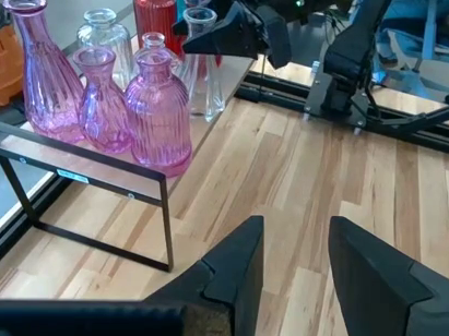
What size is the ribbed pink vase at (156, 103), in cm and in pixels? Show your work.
Physical span ≈ 12.8 cm
Edges: (150, 49), (166, 175)
Span in the image = √((166 - 150)² + (175 - 49)²) = 127 px
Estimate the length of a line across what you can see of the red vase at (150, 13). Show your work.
Physical span ≈ 5.3 cm
Edges: (135, 15), (175, 11)
Span in the image = √((175 - 135)² + (15 - 11)²) = 40 px
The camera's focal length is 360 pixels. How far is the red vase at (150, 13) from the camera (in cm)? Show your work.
Depth = focal length · physical span / span in the image = 360 · 5.3 / 40 = 47.7 cm
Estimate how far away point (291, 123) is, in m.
0.712
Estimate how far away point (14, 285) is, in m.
0.425
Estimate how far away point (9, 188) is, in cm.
150.4
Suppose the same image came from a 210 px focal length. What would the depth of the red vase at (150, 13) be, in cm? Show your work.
Depth = focal length · physical span / span in the image = 210 · 5.3 / 40 = 27.8 cm
